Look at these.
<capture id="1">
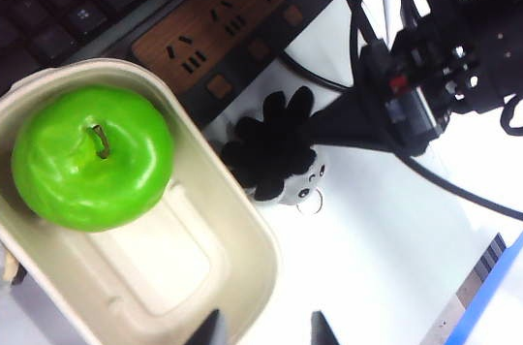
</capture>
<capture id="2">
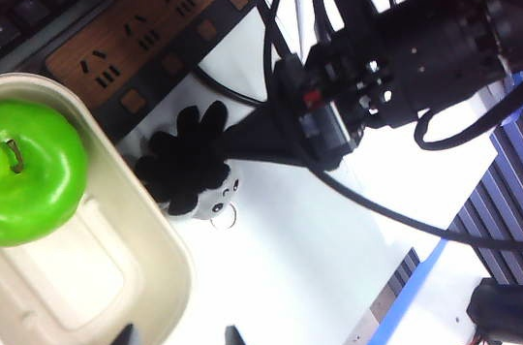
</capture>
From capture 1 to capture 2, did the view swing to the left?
no
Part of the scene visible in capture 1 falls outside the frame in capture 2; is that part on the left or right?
left
